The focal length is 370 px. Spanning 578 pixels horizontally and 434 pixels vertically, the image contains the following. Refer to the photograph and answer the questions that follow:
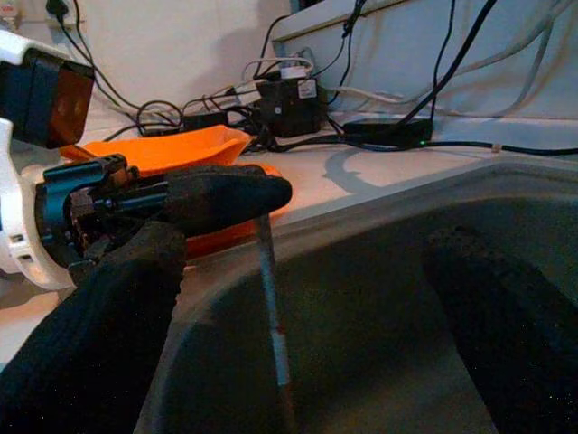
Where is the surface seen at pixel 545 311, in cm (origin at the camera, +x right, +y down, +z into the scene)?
(4.4, 1.7, 6.1)

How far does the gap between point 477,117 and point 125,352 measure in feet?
1.618

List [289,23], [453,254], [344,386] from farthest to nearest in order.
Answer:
[289,23], [344,386], [453,254]

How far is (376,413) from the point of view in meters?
0.302

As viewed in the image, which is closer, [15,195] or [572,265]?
[15,195]

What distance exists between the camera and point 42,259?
0.156 m

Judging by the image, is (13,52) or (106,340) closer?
(106,340)

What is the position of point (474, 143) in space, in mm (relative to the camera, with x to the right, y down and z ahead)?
(216, -79, 423)

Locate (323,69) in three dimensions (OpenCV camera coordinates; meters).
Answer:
(0.067, -0.282, 0.724)

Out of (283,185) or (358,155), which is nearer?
(283,185)

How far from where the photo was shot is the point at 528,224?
299mm

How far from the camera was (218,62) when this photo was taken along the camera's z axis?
2.660 feet

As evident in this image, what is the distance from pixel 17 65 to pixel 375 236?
23.3cm

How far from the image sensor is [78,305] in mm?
63

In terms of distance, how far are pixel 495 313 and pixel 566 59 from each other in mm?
395

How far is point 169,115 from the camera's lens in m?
0.778

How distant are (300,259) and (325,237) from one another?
0.028 metres

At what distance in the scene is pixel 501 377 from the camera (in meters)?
0.068

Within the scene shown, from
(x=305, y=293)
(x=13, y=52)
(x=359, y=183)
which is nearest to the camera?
(x=13, y=52)

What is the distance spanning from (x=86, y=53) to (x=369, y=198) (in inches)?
26.09

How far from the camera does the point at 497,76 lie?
412mm

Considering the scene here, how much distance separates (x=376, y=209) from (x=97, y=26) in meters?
0.690

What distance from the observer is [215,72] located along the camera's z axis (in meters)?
0.813
